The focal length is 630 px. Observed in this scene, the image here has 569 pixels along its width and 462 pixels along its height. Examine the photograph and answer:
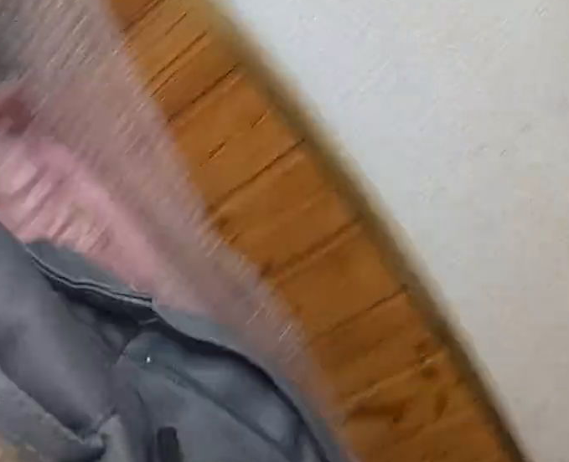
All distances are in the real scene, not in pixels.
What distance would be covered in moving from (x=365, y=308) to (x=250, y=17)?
310 millimetres

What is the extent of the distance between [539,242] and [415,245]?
0.133 m

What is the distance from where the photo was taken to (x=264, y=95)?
1.797 feet

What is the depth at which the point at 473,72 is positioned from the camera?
1.744 ft

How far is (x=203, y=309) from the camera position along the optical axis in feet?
1.961

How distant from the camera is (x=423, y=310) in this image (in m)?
0.637

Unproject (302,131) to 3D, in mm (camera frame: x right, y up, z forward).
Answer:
(18, 90, 561)

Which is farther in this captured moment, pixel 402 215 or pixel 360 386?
pixel 360 386

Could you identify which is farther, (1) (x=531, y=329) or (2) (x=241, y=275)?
(1) (x=531, y=329)

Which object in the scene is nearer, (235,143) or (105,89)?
(105,89)

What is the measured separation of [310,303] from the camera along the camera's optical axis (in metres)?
0.644

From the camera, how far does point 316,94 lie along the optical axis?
21.83 inches

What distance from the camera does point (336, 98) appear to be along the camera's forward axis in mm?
554

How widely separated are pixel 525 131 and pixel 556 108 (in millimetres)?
39

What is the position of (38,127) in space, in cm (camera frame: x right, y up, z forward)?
(-23.0, 10.3, 55.5)

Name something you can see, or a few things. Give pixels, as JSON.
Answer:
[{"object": "grey cotton shorts", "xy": [37, 336]}]

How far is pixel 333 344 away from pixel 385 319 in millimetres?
65

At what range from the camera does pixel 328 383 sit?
2.262 feet
